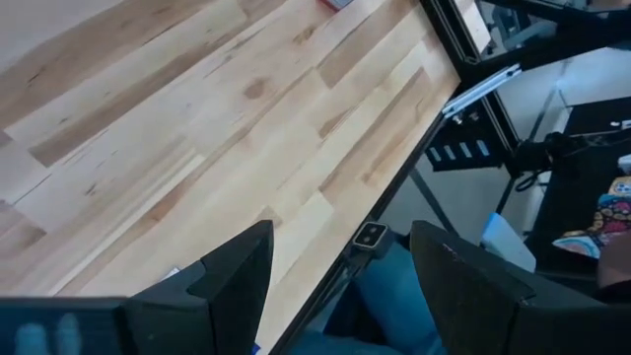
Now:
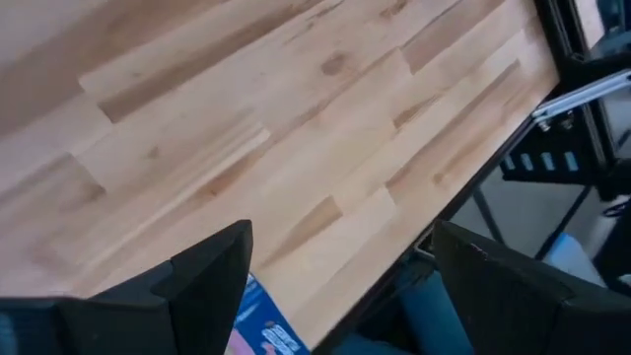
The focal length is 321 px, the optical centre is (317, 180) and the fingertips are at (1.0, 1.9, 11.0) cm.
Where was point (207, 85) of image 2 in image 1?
[137, 121]
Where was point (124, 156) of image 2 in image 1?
[62, 197]
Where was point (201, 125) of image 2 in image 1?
[136, 158]
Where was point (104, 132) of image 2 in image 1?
[38, 177]
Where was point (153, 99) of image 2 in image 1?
[85, 139]
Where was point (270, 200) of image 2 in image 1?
[211, 218]
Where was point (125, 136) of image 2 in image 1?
[60, 178]
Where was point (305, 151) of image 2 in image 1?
[239, 169]
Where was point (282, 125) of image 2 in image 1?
[214, 148]
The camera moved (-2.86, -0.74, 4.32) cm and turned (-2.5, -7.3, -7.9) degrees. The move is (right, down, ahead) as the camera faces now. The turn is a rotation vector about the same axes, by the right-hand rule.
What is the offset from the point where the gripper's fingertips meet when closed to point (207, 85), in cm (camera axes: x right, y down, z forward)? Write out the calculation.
Same point in image 1: (137, 121)
Lens distortion: small, but the shift is too small to rely on once the turn is undone
Depth ≈ 30.8 cm
Right of the camera = (x − centre x) × depth ÷ focal length = (207 − 317) × 30.8 ÷ 321 = -10.6 cm
Down from the camera = (y − centre y) × depth ÷ focal length = (85 − 180) × 30.8 ÷ 321 = -9.1 cm
From the fingertips = (right, down, depth) − fingertips = (-10.6, -9.1, 30.8) − (1.0, 1.9, 11.0) = (-11.6, -11.0, 19.8) cm
Would closing now pinch that exact spot? no
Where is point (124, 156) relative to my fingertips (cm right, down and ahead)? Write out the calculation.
Same point in image 1: (62, 197)
Lens distortion: small
Without the rotation = (62, 197) rotated by (2.5, 7.3, 7.9) degrees = (124, 153)
Parallax in y = 153 − 156 = -3 px, too small to triangulate
Depth ≈ 28.1 cm
Right of the camera ≈ -17.1 cm
Down from the camera ≈ -2.1 cm
From the fingertips = (right, down, depth) − fingertips = (-17.1, -2.1, 28.1) − (1.0, 1.9, 11.0) = (-18.1, -4.0, 17.1) cm
Would closing now pinch that exact spot? no
